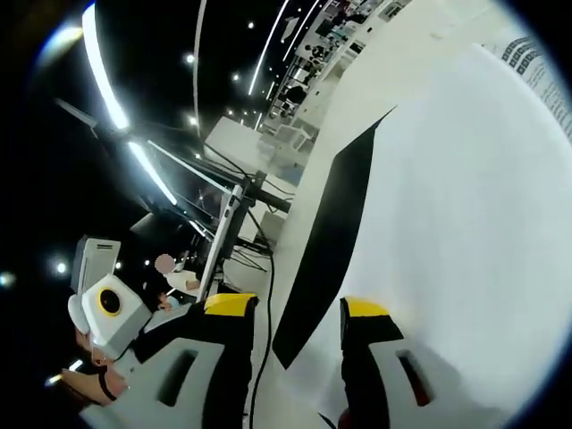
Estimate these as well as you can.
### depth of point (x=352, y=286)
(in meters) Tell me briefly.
In camera coordinates, point (x=352, y=286) has a depth of 0.130 m.

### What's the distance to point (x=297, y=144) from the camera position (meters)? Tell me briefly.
In this image, the depth of point (x=297, y=144) is roughly 3.072 m.

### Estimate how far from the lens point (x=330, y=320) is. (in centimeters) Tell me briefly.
The camera sees point (x=330, y=320) at a depth of 13.4 cm.

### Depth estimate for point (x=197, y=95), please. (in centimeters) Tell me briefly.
Along the camera's viewing axis, point (x=197, y=95) is 265.2 cm out.

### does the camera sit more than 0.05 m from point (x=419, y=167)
Yep

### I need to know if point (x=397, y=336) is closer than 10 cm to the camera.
Yep

